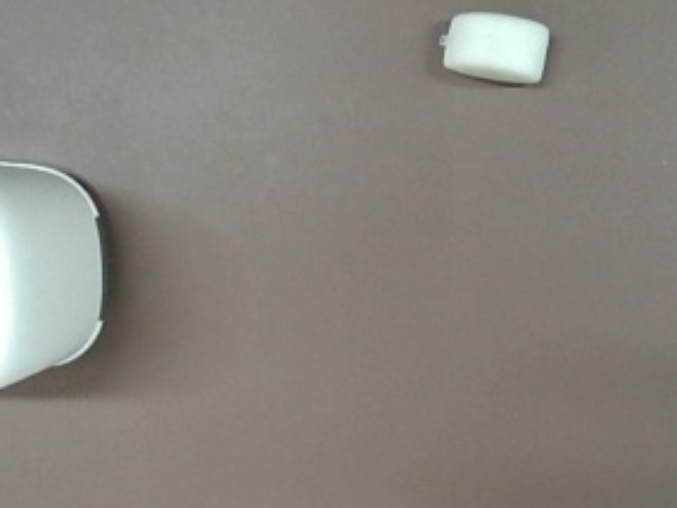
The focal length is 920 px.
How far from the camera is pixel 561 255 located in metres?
0.627

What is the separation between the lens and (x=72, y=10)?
0.637 metres

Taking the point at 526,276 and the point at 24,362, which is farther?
the point at 526,276

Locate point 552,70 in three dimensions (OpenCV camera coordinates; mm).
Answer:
(140, -118, 622)

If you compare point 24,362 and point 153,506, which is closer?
point 24,362

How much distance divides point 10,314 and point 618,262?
38.9 cm

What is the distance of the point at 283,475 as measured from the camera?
0.645 metres

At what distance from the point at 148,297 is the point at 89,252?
57 millimetres

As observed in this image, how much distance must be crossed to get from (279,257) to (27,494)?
255mm

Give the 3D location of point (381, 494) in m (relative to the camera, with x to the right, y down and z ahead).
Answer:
(0.030, 0.173, 0.642)

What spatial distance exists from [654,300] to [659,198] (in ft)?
0.224

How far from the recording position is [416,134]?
62.9cm

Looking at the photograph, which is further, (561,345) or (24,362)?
(561,345)

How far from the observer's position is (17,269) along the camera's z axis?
500mm

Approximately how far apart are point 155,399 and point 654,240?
0.361 m

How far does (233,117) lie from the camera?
635 millimetres

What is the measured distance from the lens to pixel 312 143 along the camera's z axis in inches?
24.91

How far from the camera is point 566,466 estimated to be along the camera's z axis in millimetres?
634

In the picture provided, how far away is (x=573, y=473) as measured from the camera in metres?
0.634

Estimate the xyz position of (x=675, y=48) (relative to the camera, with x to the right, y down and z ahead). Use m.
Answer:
(0.219, -0.131, 0.617)

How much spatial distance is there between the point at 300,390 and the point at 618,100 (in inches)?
11.34
